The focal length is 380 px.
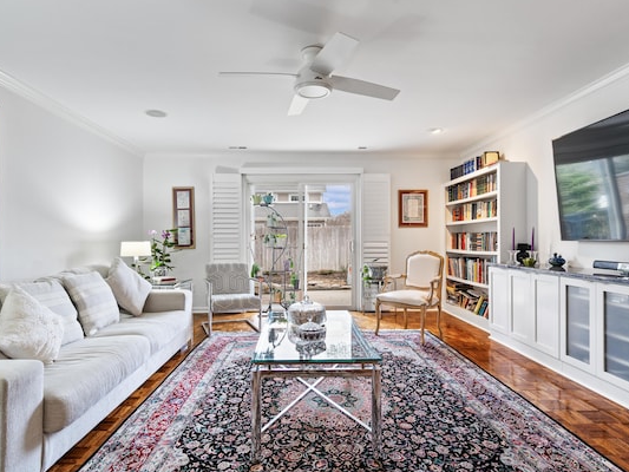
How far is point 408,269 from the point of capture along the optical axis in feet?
15.8

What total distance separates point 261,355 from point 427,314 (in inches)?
161

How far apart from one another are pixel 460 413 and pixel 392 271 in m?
3.48

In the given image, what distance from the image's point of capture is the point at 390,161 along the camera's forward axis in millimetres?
5874

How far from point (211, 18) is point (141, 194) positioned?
155 inches

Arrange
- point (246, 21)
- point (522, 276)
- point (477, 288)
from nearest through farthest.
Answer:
point (246, 21) → point (522, 276) → point (477, 288)

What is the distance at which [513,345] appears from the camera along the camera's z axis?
383cm

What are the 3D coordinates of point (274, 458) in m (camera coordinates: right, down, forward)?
(-0.20, 1.13, 1.92)

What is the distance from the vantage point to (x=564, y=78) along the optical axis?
3.07m

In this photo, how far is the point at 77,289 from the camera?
9.58 feet

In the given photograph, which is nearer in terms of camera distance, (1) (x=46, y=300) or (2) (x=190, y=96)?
(1) (x=46, y=300)

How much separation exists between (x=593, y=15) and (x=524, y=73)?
2.57 ft

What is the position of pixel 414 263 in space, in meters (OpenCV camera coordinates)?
(1.25, 0.34, 4.76)

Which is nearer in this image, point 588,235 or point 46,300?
point 46,300

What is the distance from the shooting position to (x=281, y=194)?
5.89 meters

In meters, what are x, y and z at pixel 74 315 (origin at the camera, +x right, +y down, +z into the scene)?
(-1.77, 0.59, 2.78)

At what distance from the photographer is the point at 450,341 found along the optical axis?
13.5 feet

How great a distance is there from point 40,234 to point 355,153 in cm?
411

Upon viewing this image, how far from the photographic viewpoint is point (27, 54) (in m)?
2.57

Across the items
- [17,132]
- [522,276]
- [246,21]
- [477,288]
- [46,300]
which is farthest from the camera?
[477,288]

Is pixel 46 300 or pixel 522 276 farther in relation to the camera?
pixel 522 276

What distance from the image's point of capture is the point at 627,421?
235 centimetres

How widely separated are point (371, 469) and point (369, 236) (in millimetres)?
4085
